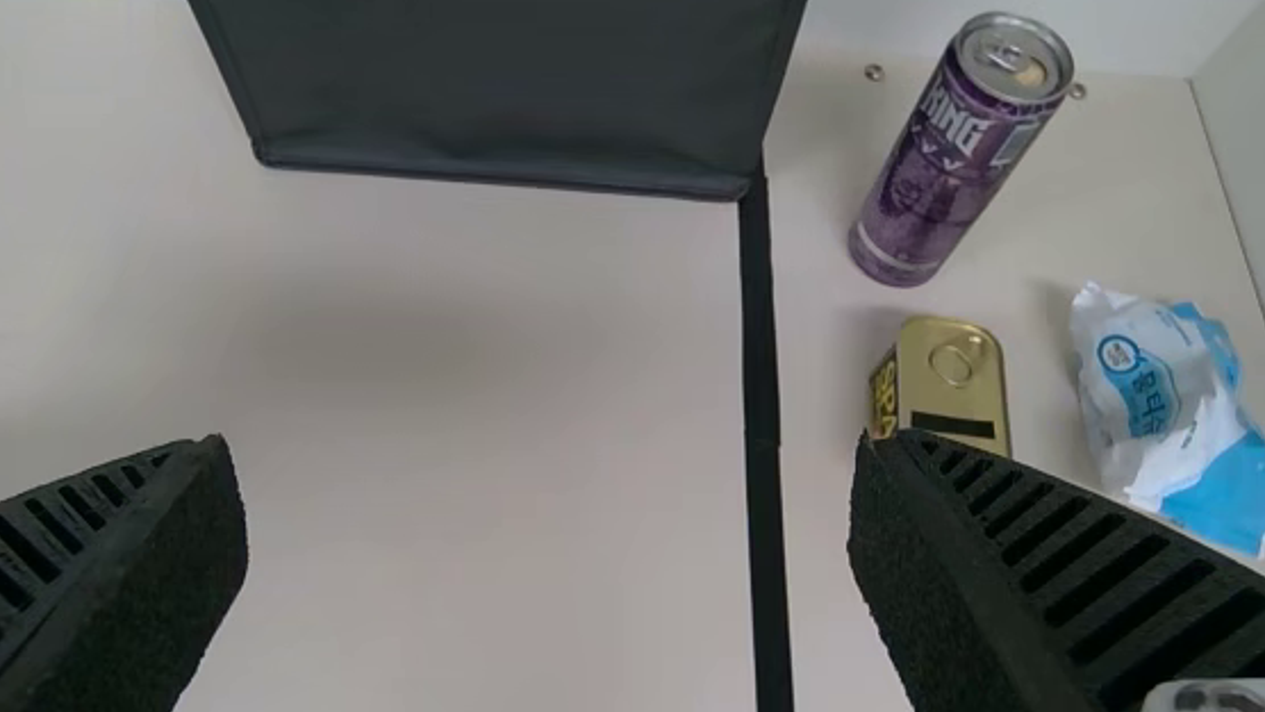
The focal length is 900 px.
<question>With the camera turning rightward, would whatever is at the centre of the current view leave the shot earlier or later than the purple can located at (1002, 83)?</question>
<answer>Earlier</answer>
<question>Were the photo printed and hung upside down on a wall, which of the purple can located at (1002, 83) or the blue-white packet located at (1179, 449) would be seen nearer the ceiling?</question>
<answer>The blue-white packet</answer>
